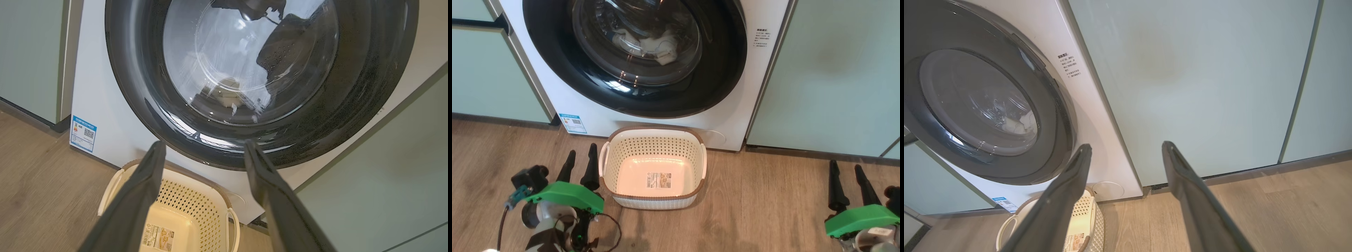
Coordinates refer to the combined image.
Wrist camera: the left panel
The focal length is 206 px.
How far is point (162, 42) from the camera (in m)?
0.387
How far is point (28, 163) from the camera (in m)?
0.547
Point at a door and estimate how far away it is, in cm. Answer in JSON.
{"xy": [134, 75], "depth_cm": 39.8}
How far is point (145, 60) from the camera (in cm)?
39.0
